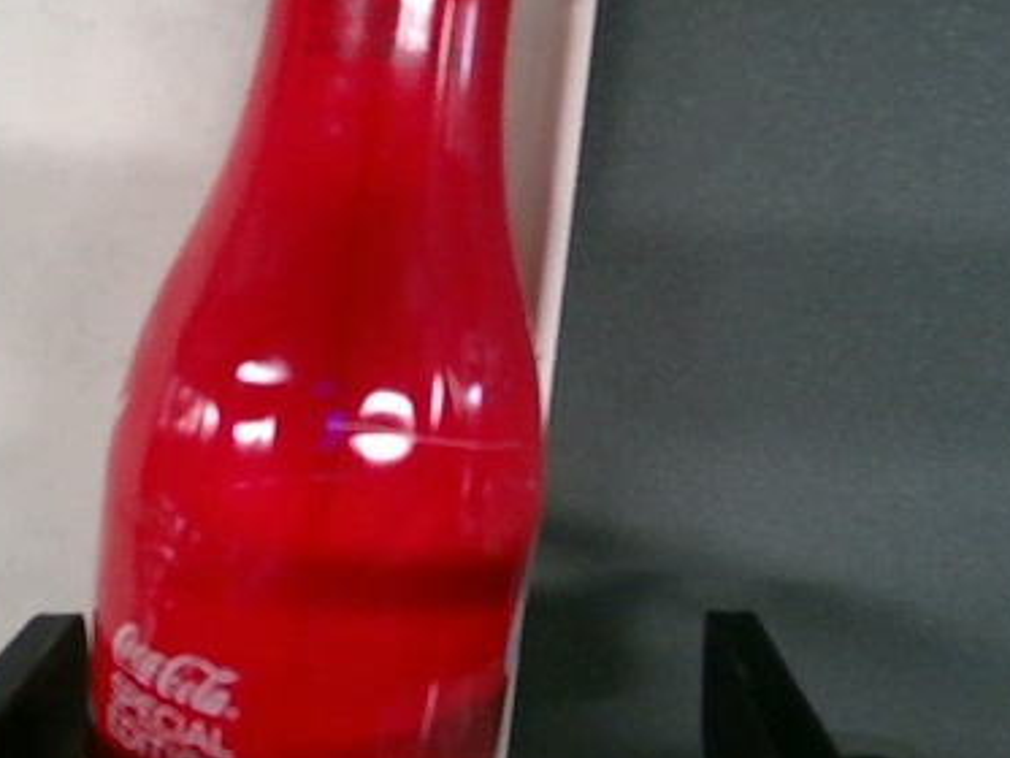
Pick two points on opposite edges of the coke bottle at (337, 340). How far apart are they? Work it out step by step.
Actual size ≈ 4.4 cm
Edge pixels: (146, 323), (534, 359)
Size in pixels = √((534 − 146)² + (359 − 323)²) = 390 px
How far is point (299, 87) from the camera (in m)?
0.111
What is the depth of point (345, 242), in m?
0.108
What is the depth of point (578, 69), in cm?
15.6
